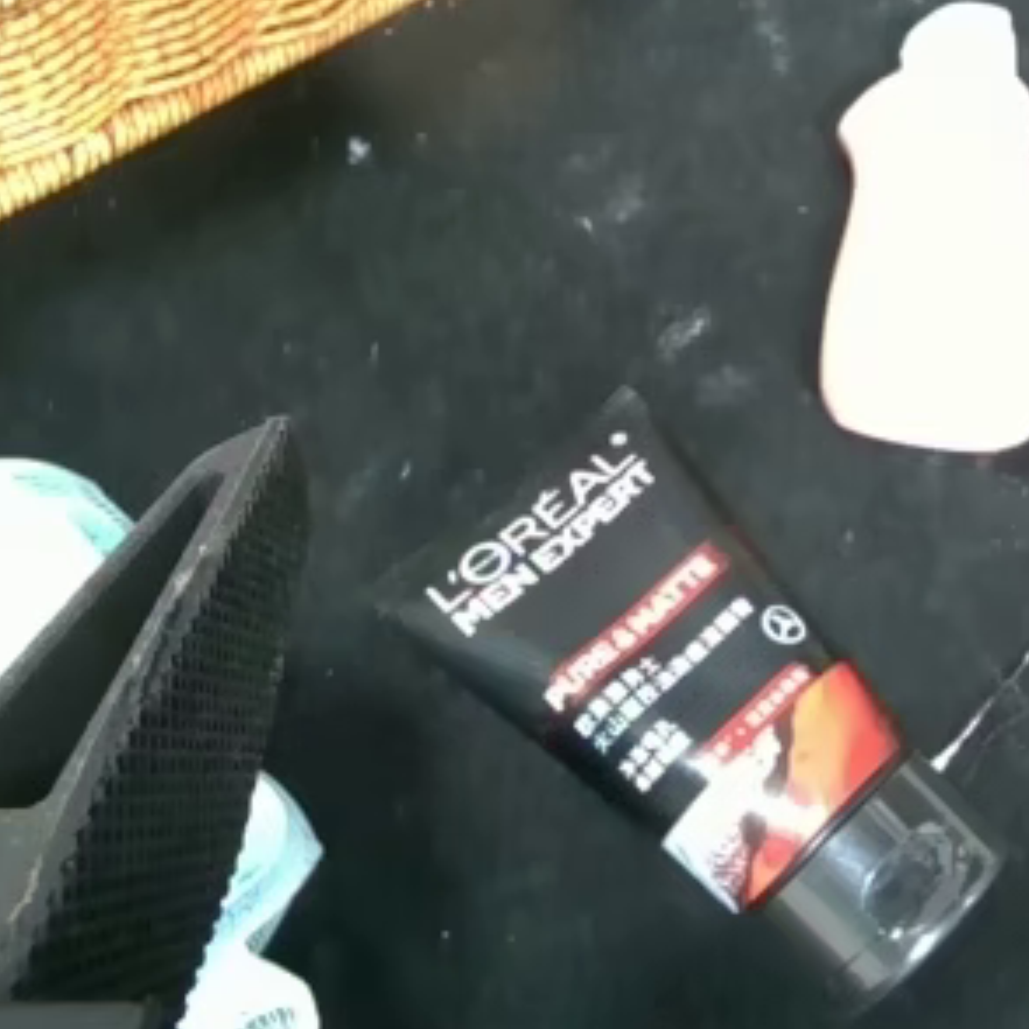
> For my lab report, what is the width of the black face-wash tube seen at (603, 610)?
around 51 mm
